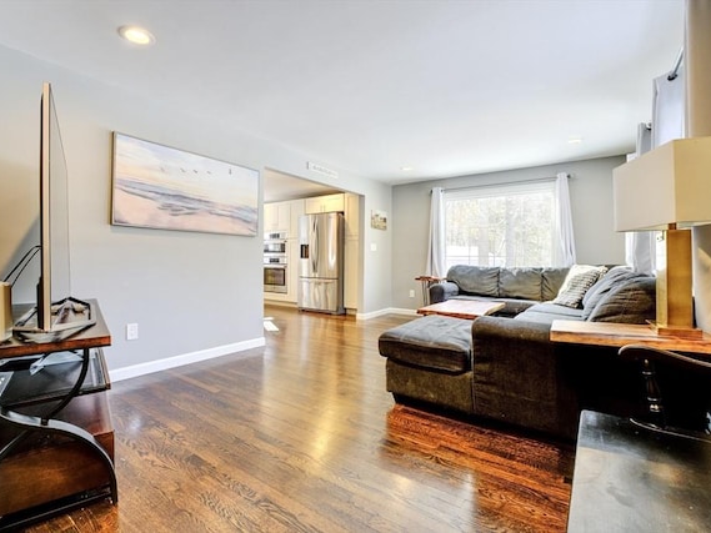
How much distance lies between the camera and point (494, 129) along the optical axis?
141 inches

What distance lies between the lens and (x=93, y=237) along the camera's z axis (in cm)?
252

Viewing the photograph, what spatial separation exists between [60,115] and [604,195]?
566cm

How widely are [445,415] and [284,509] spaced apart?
1.19m

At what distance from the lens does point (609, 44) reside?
221 cm

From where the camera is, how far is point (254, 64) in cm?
238

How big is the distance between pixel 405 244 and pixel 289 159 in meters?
2.82

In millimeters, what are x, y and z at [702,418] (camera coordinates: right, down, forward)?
(1481, 651, 1541)

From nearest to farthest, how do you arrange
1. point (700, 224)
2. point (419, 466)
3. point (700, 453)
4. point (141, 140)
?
point (700, 453)
point (700, 224)
point (419, 466)
point (141, 140)

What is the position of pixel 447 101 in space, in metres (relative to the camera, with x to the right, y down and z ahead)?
(0.77, -1.37, 2.96)

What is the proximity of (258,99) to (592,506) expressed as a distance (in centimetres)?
314

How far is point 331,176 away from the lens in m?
4.87

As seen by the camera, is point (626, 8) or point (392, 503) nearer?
point (392, 503)

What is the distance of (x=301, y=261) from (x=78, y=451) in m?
5.17

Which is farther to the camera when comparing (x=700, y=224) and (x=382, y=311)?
(x=382, y=311)

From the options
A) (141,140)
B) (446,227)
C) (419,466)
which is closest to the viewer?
(419,466)

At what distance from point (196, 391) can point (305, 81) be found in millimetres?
2395

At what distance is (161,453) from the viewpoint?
1711mm

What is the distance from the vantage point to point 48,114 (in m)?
1.12

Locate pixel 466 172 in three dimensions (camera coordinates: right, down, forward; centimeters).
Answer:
(169, -143, 542)

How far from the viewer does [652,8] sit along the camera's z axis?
6.21 ft

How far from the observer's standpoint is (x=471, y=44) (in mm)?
2181

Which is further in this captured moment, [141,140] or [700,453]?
[141,140]
